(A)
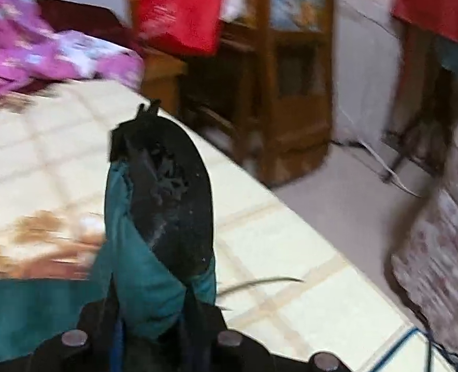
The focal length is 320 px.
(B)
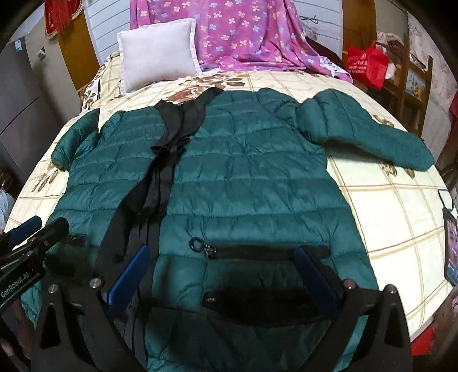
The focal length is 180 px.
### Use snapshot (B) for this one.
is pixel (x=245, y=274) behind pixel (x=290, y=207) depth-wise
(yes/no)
no

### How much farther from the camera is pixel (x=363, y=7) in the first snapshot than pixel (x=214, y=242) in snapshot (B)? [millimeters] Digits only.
858

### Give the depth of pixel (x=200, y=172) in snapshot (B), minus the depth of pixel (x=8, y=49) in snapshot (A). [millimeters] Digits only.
-407

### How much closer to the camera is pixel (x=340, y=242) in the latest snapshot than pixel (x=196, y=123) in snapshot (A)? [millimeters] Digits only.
1106

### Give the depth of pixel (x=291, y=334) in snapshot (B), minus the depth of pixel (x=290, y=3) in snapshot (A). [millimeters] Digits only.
-755

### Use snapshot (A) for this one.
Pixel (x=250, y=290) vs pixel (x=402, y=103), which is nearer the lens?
pixel (x=250, y=290)

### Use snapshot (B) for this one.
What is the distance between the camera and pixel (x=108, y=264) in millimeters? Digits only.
133

